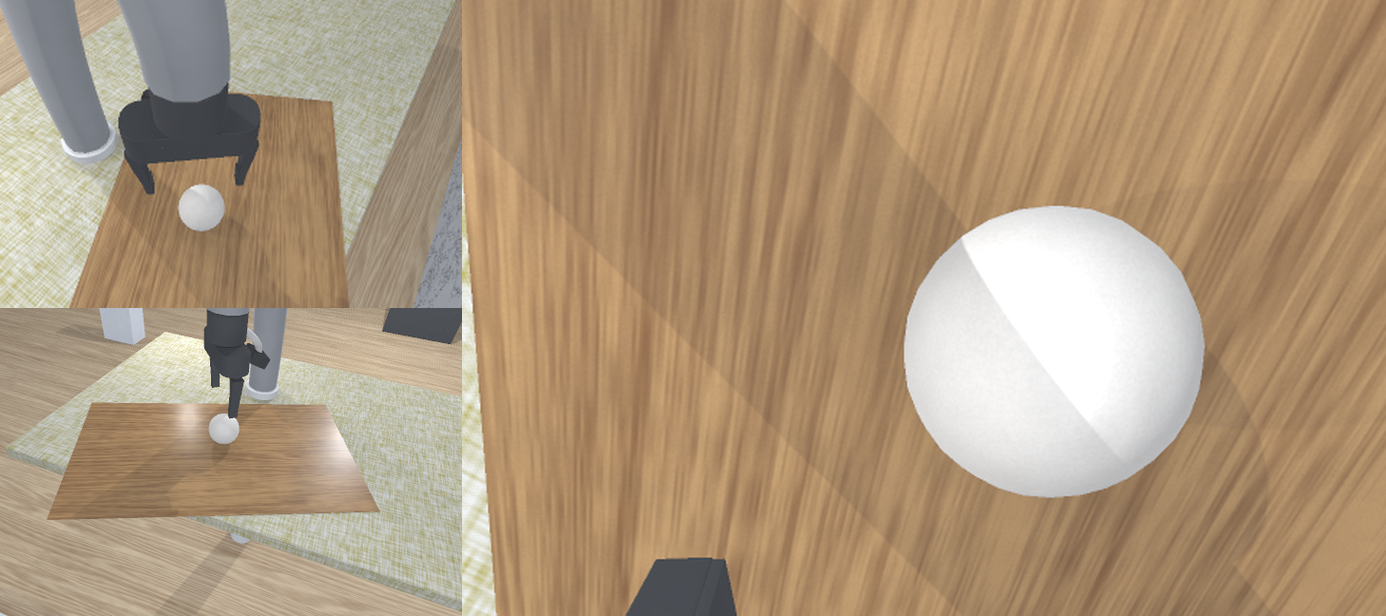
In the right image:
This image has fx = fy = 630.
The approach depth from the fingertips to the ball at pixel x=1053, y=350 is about 4.0 cm.
